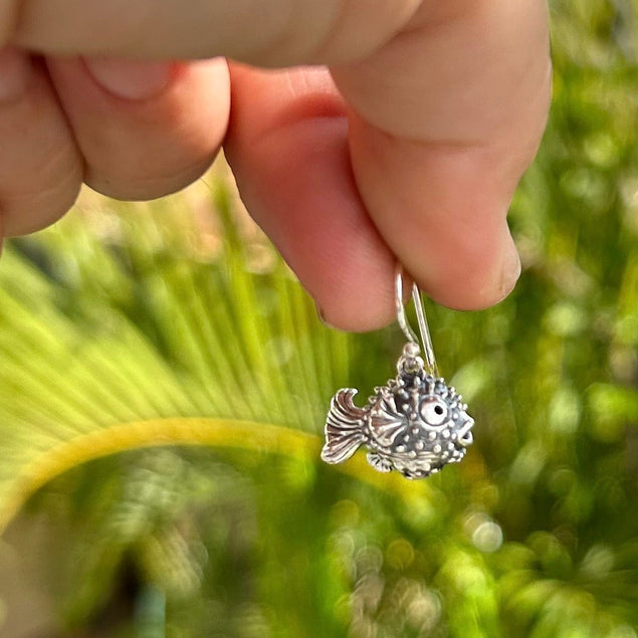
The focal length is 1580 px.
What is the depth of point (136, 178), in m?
0.172
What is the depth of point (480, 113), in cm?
14.8
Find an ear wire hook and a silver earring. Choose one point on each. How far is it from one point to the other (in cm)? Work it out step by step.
Ear wire hook: at (419, 316), depth: about 17.1 cm
Silver earring: at (402, 409), depth: about 17.3 cm
Difference in the image plane: about 1.0 cm
Depth difference = 17.3 - 17.1 = 0.2 cm
Total distance = sqrt(difference in the image plane^2 + depth difference^2) = sqrt(1.0^2 + 0.2^2) = 1.0 cm
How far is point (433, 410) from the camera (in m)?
0.173
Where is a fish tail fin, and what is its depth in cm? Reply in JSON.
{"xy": [343, 428], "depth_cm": 17.8}
